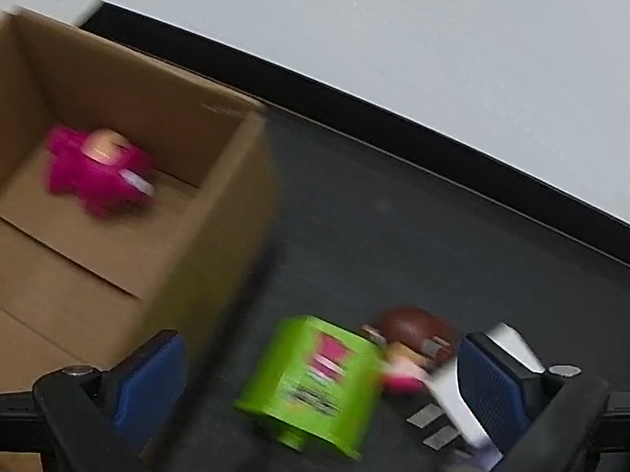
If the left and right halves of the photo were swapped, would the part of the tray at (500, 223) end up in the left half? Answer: Yes
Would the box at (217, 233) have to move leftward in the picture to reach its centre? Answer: No
